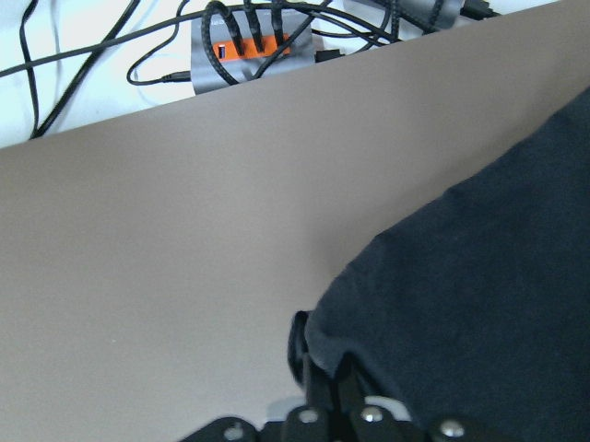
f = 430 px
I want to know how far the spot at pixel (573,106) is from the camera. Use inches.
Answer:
9.2 inches
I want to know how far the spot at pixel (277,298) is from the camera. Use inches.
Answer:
9.5 inches
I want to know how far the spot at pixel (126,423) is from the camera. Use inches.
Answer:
9.1 inches
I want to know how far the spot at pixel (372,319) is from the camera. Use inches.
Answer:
6.5 inches
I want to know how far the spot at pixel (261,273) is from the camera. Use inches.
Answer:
9.6 inches
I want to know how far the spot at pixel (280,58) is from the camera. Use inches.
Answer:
11.6 inches
